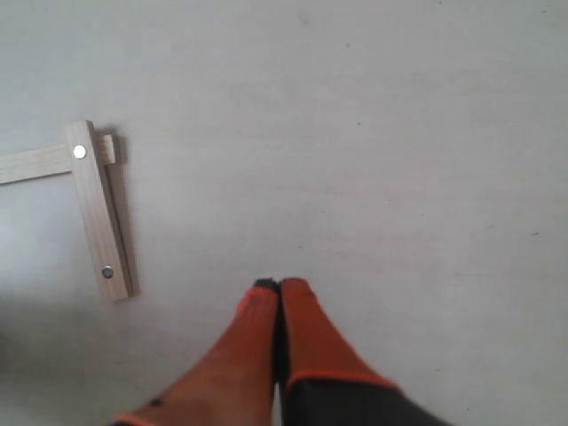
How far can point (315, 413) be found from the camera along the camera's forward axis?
61 millimetres

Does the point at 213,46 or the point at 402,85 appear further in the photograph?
the point at 213,46

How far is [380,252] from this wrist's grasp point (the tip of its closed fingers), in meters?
0.13

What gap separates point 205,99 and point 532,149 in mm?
183

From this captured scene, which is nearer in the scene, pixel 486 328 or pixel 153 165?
pixel 486 328

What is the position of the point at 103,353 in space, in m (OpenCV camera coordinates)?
(-0.110, 0.097, 0.271)

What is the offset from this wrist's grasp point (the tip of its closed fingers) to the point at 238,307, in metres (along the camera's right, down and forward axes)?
(-0.025, 0.034, 0.136)

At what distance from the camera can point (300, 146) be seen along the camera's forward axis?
25.3 centimetres

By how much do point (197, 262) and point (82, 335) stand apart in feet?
0.29

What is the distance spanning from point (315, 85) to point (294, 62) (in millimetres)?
19

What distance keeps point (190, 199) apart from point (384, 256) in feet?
0.39

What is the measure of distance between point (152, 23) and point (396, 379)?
254mm

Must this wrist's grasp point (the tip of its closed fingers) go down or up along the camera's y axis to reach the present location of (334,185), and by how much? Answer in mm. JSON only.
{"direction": "up", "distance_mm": 37}

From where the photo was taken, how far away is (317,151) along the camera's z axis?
9.88 inches

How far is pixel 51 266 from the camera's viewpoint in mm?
281

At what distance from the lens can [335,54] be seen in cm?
25.2

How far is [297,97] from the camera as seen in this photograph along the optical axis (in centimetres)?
25.5

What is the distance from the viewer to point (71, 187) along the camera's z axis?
0.924 feet

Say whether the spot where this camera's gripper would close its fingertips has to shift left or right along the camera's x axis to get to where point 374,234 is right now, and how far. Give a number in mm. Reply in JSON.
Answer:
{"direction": "right", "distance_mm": 51}

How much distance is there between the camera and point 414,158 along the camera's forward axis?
0.787ft

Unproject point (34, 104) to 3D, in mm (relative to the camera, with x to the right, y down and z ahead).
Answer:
(-163, -60, 290)

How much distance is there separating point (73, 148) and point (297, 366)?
0.24 metres

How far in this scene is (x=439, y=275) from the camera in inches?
9.22

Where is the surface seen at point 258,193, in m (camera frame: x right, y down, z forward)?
(-0.014, -0.001, 0.257)

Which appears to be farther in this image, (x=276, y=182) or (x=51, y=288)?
(x=51, y=288)
